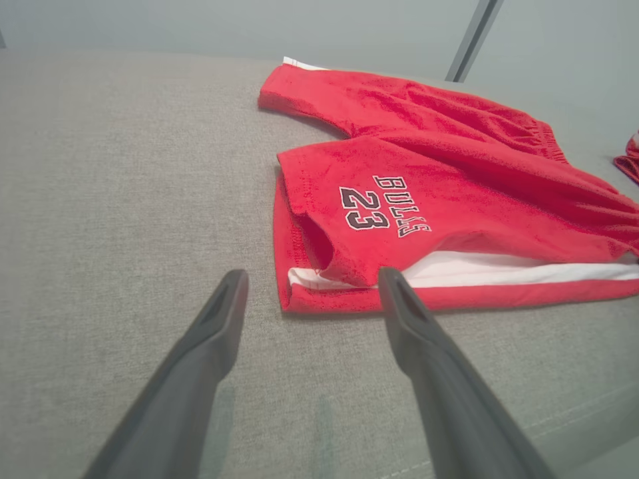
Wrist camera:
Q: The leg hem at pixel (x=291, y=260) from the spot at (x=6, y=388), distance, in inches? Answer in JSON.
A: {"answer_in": 5.5}
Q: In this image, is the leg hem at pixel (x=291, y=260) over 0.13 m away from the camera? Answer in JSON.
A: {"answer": true}
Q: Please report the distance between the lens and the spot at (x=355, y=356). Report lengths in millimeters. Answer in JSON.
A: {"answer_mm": 170}
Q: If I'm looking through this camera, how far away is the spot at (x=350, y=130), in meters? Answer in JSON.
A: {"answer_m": 0.288}
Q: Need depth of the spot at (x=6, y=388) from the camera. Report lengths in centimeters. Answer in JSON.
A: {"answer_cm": 12.7}
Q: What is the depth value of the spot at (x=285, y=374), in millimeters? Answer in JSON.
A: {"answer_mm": 157}
